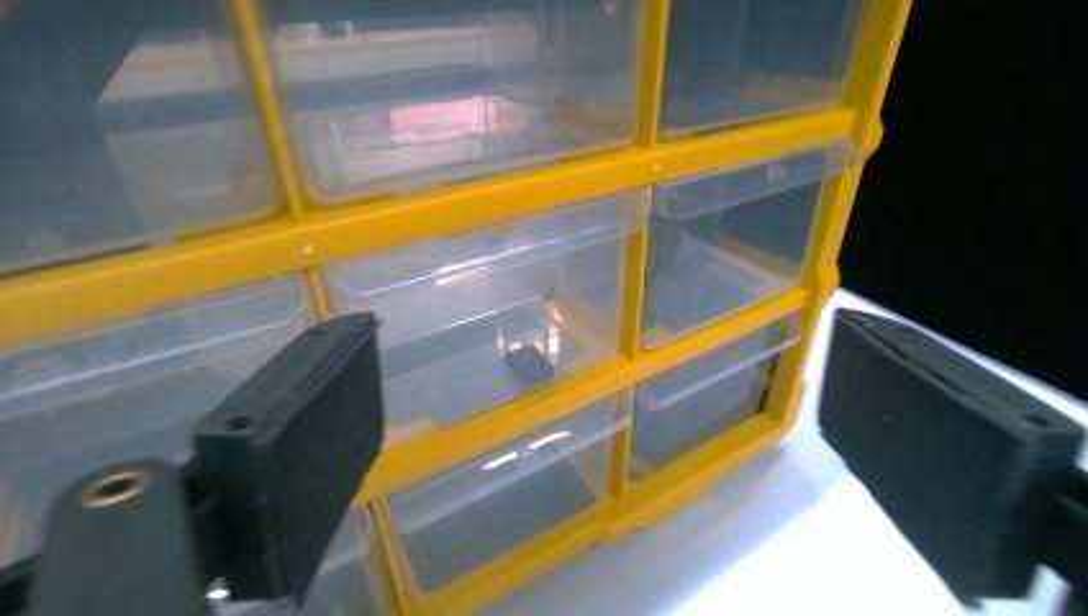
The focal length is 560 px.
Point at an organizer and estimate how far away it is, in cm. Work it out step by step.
Location: (478, 532)
Opposite edges: (400, 547), (609, 455)
Size in pixels = sqrt((609 - 400)**2 + (547 - 455)**2) = 228 px
Physical size ~ 10.9 cm
Distance from the camera = focal length * physical size / size in pixels = 560 * 10.9 / 228 = 26.8 cm
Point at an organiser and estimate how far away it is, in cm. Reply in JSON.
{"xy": [493, 301], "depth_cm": 20.0}
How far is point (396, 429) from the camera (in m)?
0.20
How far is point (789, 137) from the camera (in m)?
0.24
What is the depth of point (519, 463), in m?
0.23
